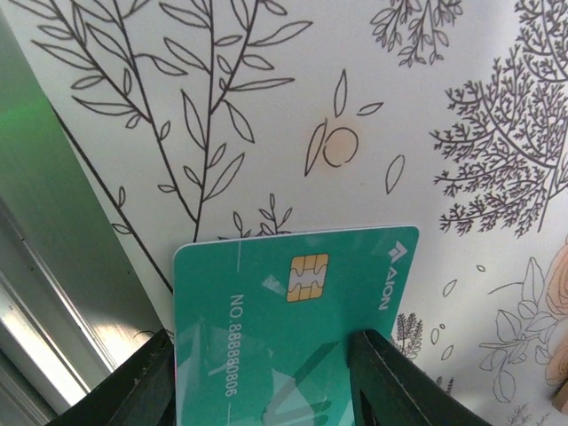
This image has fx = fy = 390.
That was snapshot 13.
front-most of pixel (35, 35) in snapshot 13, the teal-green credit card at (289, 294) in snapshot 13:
pixel (35, 35) in snapshot 13
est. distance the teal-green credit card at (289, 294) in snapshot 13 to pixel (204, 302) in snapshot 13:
0.7 inches
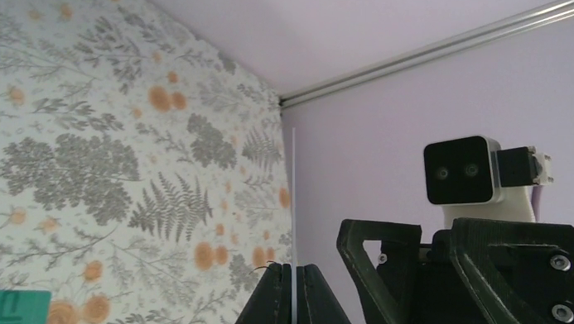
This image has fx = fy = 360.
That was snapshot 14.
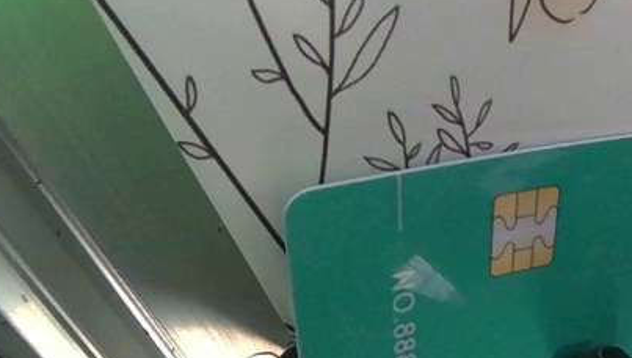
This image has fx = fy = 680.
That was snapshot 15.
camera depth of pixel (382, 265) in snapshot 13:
3.4 inches
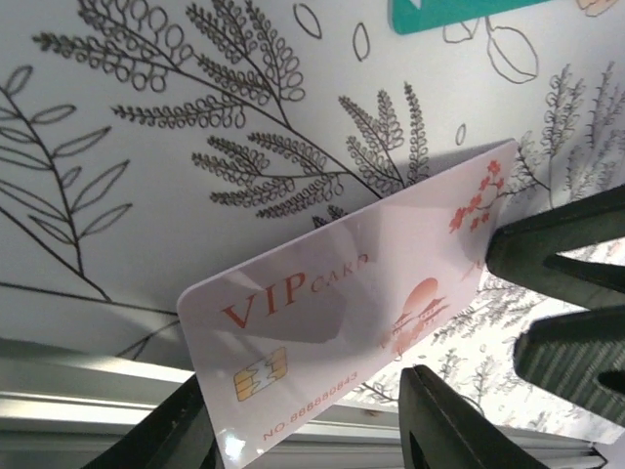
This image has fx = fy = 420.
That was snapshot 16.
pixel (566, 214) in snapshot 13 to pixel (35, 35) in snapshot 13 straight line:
4.8 inches
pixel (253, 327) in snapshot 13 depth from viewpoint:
3.2 inches
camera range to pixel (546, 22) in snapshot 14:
27.3 inches
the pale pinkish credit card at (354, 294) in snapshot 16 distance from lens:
3.6 inches
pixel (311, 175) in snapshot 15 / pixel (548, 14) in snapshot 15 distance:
1.2 inches
